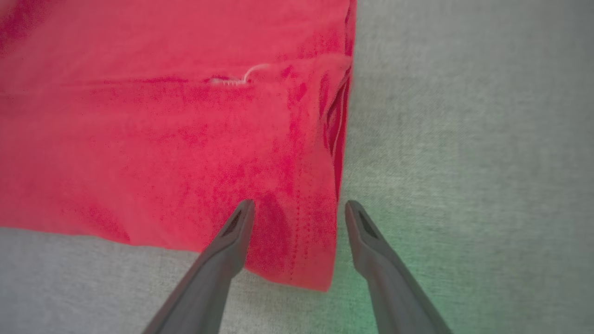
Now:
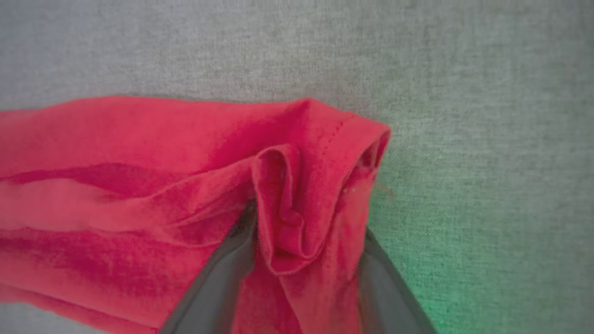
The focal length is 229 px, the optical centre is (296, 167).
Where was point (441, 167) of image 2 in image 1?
[409, 215]
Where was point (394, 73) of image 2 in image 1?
[376, 143]
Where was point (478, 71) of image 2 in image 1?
[435, 147]
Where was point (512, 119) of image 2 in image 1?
[459, 184]
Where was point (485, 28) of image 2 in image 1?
[440, 118]
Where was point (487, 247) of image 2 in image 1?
[443, 282]
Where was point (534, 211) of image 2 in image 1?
[477, 254]
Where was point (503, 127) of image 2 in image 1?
[453, 189]
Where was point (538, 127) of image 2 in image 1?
[478, 191]
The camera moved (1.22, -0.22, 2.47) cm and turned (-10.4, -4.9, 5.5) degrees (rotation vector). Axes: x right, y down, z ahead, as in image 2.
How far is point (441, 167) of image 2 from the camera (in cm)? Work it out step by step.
Same point in image 1: (409, 215)
Lens distortion: small
Corrected for the turn = (409, 215) rotated by (10.4, 4.9, -5.5) degrees = (435, 162)
Parallax in x = 435 - 441 = -6 px, too small to triangulate
Estimated depth ≈ 8.6 cm
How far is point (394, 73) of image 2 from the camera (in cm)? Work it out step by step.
Same point in image 1: (376, 143)
Lens distortion: small
Corrected for the turn = (376, 143) rotated by (10.4, 4.9, -5.5) degrees = (398, 89)
Parallax in y = 89 - 73 = 16 px
Pixels from centre = 89 - 167 = -78 px
Depth = (focal length · move down - pixels from centre · move ahead) / parallax = (229 · (-0.22) - (-78) · 2.47) / 16 = (-50.38 - (-192.66)) / 16 = 142.28 / 16 = 8.9 cm
